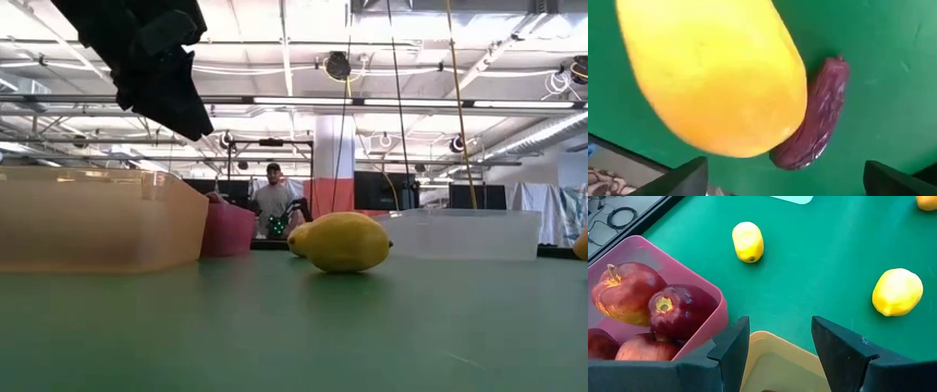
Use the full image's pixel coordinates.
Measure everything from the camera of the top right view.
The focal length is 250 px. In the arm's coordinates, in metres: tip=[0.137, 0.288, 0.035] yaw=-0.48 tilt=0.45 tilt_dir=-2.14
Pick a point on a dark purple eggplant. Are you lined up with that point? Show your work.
Dark purple eggplant: at (814, 116)
Going straight down, the gripper lands at: (789, 155)
Error right in the picture ≈ 0.010 m
Error up in the picture ≈ 0.018 m
Picture right, in the arm's axes = (cos(yaw), sin(yaw)) = (cos(-0.48), sin(-0.48)) = (0.887, -0.462)
Picture up, in the arm's axes = (-sin(yaw), cos(yaw)) = (0.462, 0.887)
Move = error right × picture right + error up × picture up = 0.010 × (0.887, -0.462) + 0.018 × (0.462, 0.887) = (0.017, 0.011) m
New position = tip + move = (0.137, 0.288) + (0.017, 0.011) = (0.154, 0.299) m
Distance to move = √(0.017² + 0.011²) = 0.02025 m
Lined up (within 0.02 m)? 0.02025 ≥ 0.02, so no
